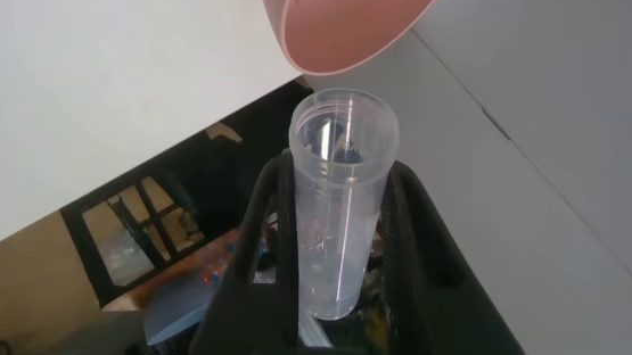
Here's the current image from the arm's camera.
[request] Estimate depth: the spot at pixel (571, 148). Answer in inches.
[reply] 13.6 inches
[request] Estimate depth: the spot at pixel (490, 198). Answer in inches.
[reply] 18.1 inches
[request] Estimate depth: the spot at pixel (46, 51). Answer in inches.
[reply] 8.7 inches
